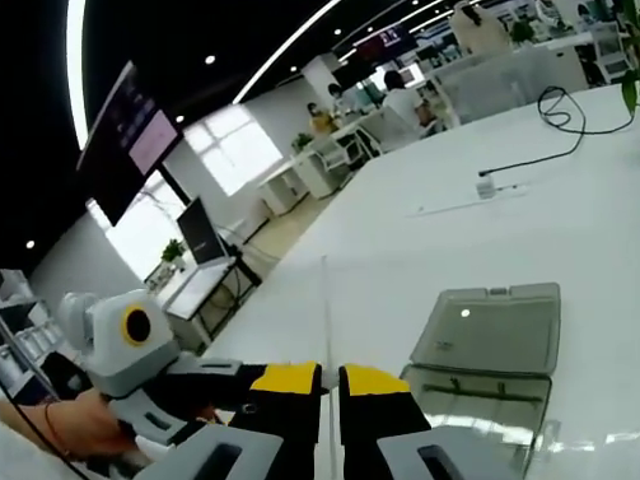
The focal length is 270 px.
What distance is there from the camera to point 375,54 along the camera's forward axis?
2.16m

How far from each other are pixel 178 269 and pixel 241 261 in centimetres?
223.7

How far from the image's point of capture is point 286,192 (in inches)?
199.78

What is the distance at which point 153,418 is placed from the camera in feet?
0.37

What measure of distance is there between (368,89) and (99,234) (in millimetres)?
4948

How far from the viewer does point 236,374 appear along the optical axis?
6.92 inches

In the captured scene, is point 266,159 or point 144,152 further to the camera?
point 266,159

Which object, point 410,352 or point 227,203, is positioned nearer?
point 410,352

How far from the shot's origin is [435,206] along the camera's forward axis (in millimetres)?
577

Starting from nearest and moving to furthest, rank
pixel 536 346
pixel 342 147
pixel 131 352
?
pixel 131 352
pixel 536 346
pixel 342 147

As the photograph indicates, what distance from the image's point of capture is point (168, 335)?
179mm

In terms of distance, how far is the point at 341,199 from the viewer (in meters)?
1.05

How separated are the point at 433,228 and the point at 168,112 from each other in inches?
31.12

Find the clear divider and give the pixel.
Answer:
(326, 302)

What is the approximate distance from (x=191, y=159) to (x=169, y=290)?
349.5cm

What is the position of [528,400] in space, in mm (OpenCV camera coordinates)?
(203, 158, 168)

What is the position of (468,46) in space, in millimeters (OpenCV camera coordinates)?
(1124, -1502, 1433)

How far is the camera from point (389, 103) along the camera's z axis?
5.841ft

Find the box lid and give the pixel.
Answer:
(489, 334)
